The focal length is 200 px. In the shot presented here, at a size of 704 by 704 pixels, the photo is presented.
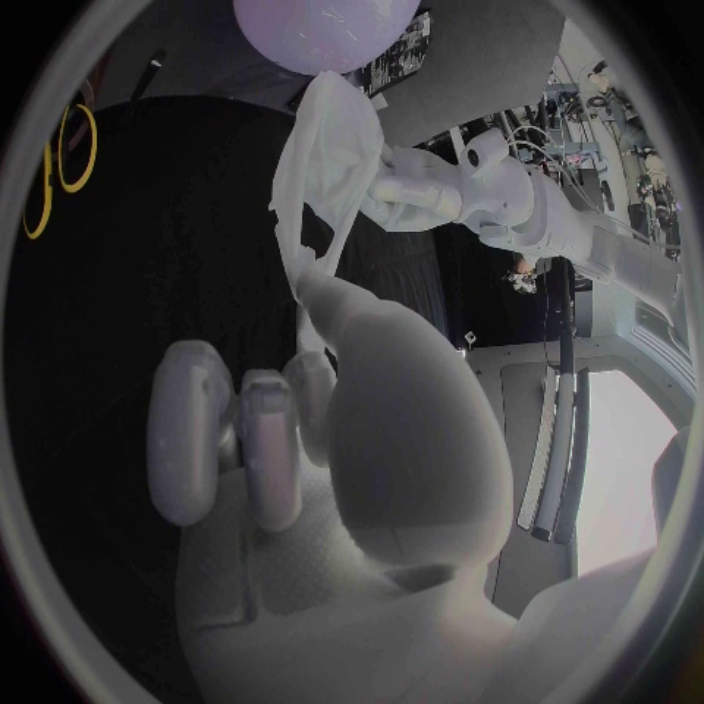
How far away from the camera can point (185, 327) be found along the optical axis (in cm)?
39.7

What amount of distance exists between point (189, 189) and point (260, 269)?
29.1 cm

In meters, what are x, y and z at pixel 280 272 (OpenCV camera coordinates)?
(-0.215, -0.209, 0.613)

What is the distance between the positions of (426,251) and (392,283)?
97.7cm

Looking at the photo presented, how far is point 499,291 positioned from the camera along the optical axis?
2075mm

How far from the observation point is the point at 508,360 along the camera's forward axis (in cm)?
202.8

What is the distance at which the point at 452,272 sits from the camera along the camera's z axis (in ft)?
7.601

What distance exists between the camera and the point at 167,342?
363mm

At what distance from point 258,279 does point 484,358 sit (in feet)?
8.978

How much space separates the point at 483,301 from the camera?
7.329ft

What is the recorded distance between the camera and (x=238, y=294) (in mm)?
505

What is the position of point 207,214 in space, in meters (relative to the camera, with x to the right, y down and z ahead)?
(-0.384, -0.303, 0.420)

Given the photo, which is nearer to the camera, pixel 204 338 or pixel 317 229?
pixel 204 338

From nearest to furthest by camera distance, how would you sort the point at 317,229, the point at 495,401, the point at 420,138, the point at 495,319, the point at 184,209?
the point at 184,209 → the point at 420,138 → the point at 317,229 → the point at 495,401 → the point at 495,319

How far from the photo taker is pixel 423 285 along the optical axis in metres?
1.745

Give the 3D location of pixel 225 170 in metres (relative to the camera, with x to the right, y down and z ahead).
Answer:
(-0.370, -0.442, 0.442)

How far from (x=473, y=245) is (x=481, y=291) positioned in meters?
0.490

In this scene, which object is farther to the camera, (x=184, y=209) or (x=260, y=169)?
(x=260, y=169)

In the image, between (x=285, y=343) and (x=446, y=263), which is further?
(x=446, y=263)

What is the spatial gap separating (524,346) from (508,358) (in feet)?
1.117

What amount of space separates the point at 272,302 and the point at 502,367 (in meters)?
2.579

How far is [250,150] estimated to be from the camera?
0.493m

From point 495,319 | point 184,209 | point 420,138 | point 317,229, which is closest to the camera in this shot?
point 184,209
